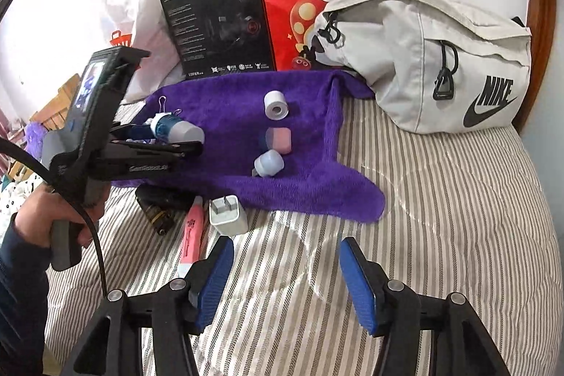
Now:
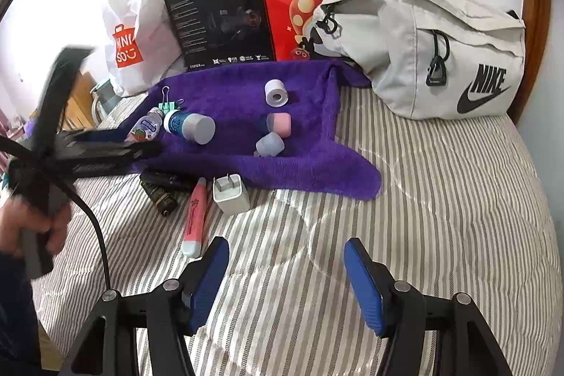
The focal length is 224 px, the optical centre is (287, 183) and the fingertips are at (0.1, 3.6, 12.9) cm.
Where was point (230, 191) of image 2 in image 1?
[227, 214]
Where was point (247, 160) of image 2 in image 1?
[245, 181]
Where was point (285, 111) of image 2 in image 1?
[285, 125]
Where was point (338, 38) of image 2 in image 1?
[341, 47]
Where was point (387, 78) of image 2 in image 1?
[392, 91]
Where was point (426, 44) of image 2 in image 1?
[433, 55]
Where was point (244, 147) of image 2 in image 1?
[242, 165]
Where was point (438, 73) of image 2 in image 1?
[446, 86]
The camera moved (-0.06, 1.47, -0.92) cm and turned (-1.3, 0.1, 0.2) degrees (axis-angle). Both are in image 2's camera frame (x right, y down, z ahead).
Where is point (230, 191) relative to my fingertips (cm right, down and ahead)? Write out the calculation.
Same point in image 1: (227, 214)
Lens distortion: too large to triangulate
Depth by eye ≈ 19.1 cm
Right of the camera = (x - centre x) * depth / focal length = (230 - 287) * 19.1 / 224 = -4.9 cm
Down from the camera = (y - centre y) * depth / focal length = (191 - 183) * 19.1 / 224 = 0.7 cm
Offset = (right, down, depth) - fingertips = (-4.9, 0.7, 19.1) - (0.1, 3.6, 12.9) = (-5.0, -2.9, 6.2) cm
Between the fingers? no
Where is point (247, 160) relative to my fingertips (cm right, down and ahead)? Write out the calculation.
Same point in image 1: (245, 181)
Lens distortion: small
Corrected for the turn = (245, 181) rotated by (1.3, -0.1, -0.2) degrees = (245, 176)
Disparity in y = 176 - 160 = 16 px
Pixels from centre = 176 - 183 = -7 px
Depth = (focal length * move down - pixels from centre * move ahead) / disparity = (224 * 1.47 - (-7) * (-0.92)) / 16 = (329.28 - 6.44) / 16 = 322.84 / 16 = 20.2 cm
Right of the camera = (x - centre x) * depth / focal length = (247 - 287) * 20.2 / 224 = -3.6 cm
Down from the camera = (y - centre y) * depth / focal length = (160 - 183) * 20.2 / 224 = -2.1 cm
Offset = (right, down, depth) - fingertips = (-3.6, -2.1, 20.2) - (0.1, 3.6, 12.9) = (-3.7, -5.7, 7.3) cm
Between the fingers? no
